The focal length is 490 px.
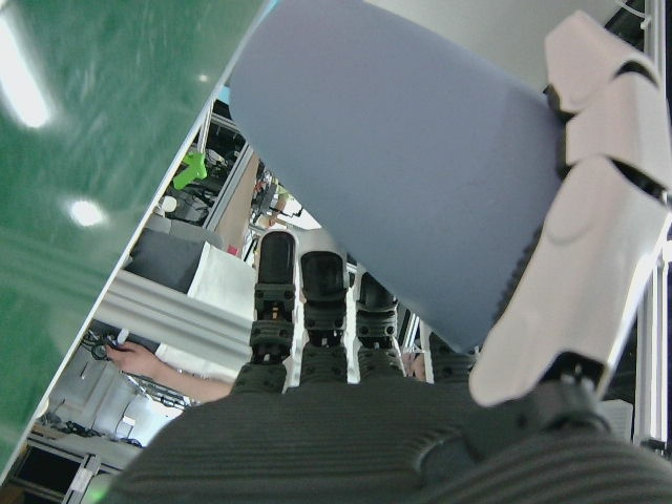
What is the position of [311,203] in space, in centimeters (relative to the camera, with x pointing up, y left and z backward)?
(1.5, 0.7, -13.9)

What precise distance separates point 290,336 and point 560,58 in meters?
0.128

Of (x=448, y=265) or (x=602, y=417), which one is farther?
(x=448, y=265)

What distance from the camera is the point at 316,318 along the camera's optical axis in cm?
20.0

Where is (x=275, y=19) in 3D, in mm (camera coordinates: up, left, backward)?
(67, 18, -138)

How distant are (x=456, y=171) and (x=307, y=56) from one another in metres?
0.054

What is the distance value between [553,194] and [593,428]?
0.146 feet

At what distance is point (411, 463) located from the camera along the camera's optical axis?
0.264 feet

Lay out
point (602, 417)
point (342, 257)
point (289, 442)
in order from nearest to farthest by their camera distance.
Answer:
point (602, 417), point (289, 442), point (342, 257)

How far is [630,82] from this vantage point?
0.083 meters

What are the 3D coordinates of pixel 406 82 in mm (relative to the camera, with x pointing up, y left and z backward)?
(42, -17, -118)

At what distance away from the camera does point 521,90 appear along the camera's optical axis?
11.5 cm

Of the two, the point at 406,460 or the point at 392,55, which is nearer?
the point at 406,460

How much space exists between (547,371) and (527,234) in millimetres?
31

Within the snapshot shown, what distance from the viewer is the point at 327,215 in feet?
0.443

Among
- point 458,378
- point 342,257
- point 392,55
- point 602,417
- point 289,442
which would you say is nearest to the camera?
point 602,417

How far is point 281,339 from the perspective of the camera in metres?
0.181

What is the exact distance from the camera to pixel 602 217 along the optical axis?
0.073m

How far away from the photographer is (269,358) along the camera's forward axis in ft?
0.589

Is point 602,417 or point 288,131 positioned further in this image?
point 288,131

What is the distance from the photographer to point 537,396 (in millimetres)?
73

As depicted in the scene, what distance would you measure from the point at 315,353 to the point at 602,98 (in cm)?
14.0

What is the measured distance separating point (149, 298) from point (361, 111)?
0.537 meters
